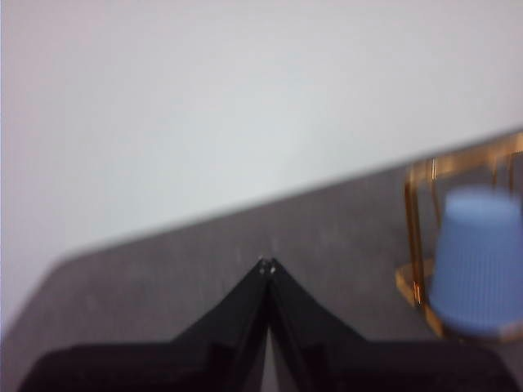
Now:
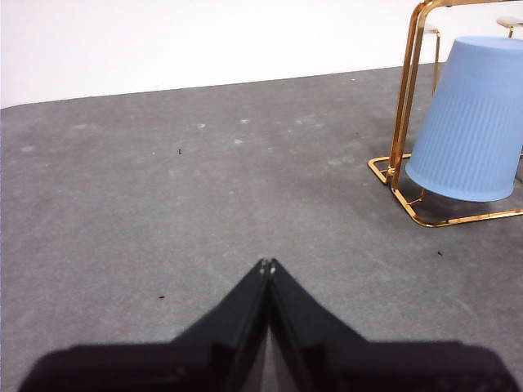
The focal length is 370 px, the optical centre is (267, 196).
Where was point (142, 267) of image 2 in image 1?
out of view
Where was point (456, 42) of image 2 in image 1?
[446, 205]
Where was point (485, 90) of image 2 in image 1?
[481, 247]
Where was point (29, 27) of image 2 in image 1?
[82, 194]
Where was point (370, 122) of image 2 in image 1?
[390, 230]
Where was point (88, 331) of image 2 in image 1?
out of view
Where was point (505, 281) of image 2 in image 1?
out of view
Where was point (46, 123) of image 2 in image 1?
[105, 277]
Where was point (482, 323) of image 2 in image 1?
out of view
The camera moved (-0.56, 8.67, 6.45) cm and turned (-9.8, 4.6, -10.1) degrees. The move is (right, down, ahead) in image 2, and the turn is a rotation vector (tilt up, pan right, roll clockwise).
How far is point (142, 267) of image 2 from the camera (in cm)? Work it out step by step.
Same point in image 1: out of view, so can't triangulate
Estimated depth: about 29.8 cm
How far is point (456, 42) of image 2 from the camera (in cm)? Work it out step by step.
Same point in image 1: (446, 205)
Lens distortion: small
Corrected for the turn = (446, 205) rotated by (9.8, -4.6, 10.1) degrees = (413, 170)
Parallax in y = 170 - 42 = 128 px
Pixels from centre = 170 - 196 = -26 px
Depth = (focal length * move down - pixels from centre * move ahead) / parallax = (370 * 8.67 - (-26) * 6.45) / 128 = (3207.9 - (-167.7)) / 128 = 3375.6 / 128 = 26.4 cm
